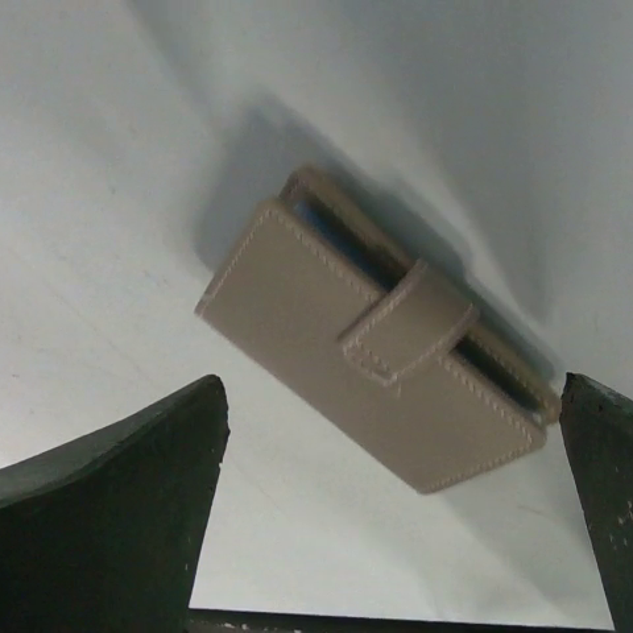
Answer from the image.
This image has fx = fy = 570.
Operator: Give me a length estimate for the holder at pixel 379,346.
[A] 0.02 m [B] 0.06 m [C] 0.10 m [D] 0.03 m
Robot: C
